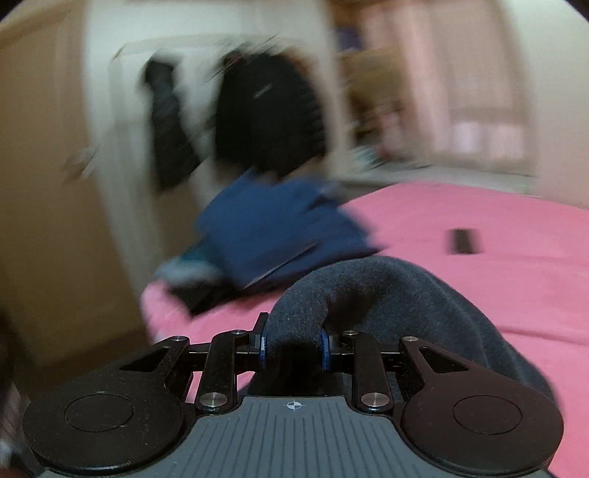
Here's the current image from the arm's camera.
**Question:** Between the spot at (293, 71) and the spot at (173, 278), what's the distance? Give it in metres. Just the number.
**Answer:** 1.18

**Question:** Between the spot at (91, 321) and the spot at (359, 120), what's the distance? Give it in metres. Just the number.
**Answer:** 2.57

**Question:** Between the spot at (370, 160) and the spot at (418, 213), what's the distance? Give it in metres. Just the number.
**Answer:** 1.62

